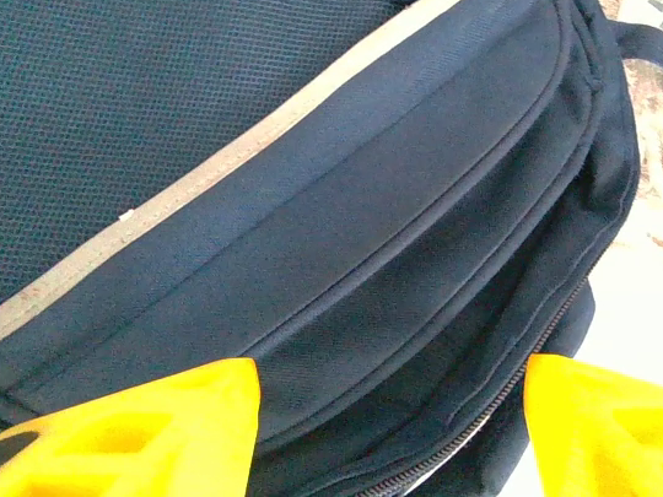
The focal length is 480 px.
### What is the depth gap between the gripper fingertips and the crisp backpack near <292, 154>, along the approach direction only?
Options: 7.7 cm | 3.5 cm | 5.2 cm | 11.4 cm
7.7 cm

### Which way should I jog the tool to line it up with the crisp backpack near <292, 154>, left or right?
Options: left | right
left

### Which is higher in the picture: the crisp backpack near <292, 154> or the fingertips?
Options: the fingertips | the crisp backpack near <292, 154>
the crisp backpack near <292, 154>

